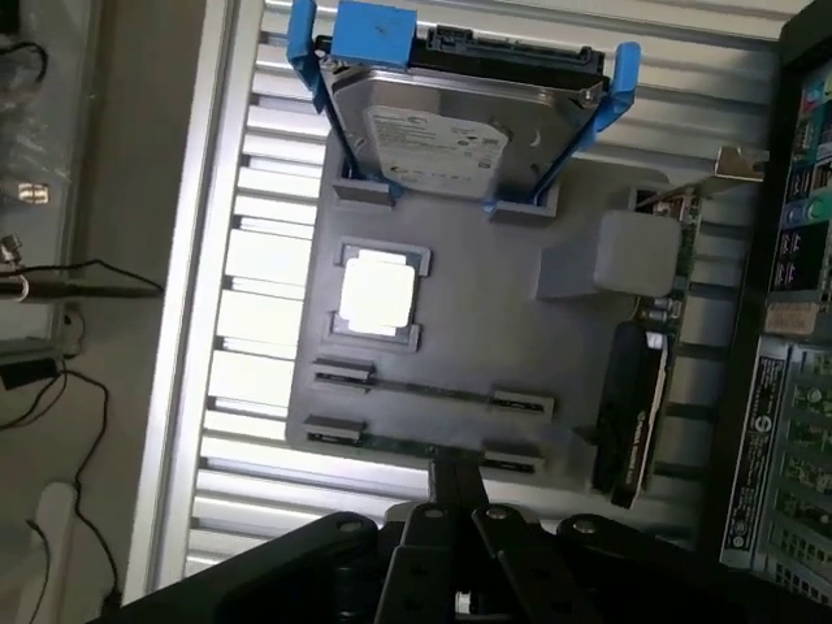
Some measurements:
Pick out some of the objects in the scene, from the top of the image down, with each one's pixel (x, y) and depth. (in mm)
- silver hard drive: [462, 137], 217 mm
- gray plastic block: [365, 195], 299 mm
- gray plastic block: [502, 212], 294 mm
- gray plastic block: [625, 251], 183 mm

